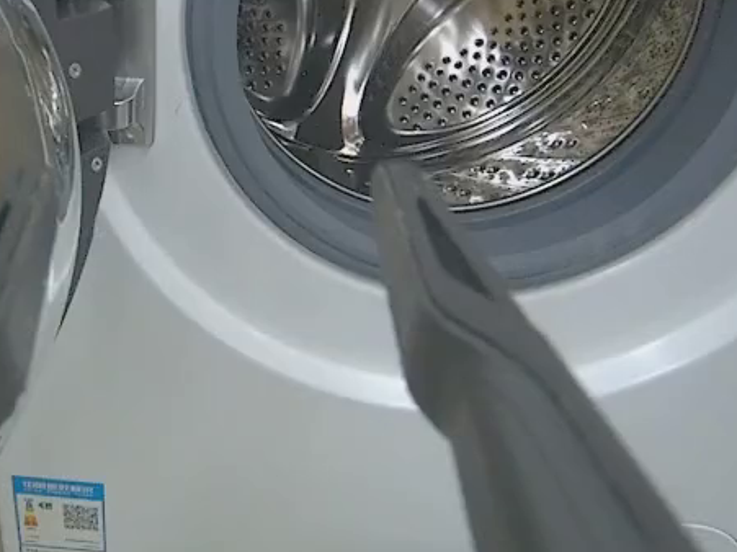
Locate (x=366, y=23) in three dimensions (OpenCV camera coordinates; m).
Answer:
(-0.001, -0.256, 0.801)

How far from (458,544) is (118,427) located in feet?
0.86

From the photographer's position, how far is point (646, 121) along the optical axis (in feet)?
1.74

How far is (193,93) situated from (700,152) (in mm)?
297

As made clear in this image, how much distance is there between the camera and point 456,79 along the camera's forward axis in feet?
2.69

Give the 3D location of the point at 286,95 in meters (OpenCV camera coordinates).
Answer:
(-0.086, -0.189, 0.830)

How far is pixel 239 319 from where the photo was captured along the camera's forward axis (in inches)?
20.76

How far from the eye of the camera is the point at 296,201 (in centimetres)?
49.0

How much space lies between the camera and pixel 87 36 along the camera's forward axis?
36.1cm

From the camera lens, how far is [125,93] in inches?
16.82

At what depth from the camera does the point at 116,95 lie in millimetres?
425

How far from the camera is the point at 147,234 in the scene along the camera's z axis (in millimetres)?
488

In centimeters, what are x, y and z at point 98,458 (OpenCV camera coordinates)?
(-19.1, 13.0, 56.7)

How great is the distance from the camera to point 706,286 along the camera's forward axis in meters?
0.54

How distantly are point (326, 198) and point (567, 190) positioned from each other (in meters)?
0.16

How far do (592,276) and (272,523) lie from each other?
28.7 centimetres
